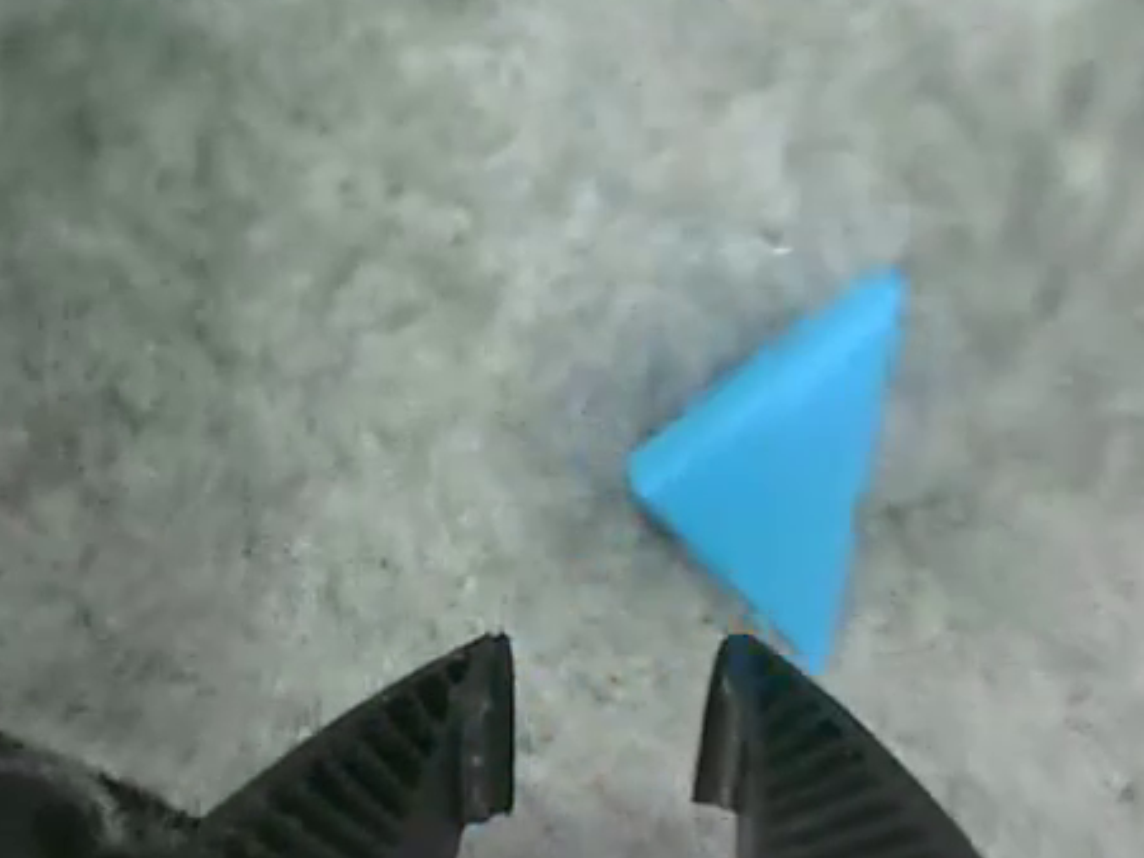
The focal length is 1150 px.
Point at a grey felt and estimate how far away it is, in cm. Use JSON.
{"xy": [247, 252], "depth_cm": 12.1}
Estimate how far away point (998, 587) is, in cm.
14.5
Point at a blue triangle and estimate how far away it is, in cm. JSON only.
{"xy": [754, 478], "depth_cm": 13.1}
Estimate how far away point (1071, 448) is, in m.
0.135
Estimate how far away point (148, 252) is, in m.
0.121
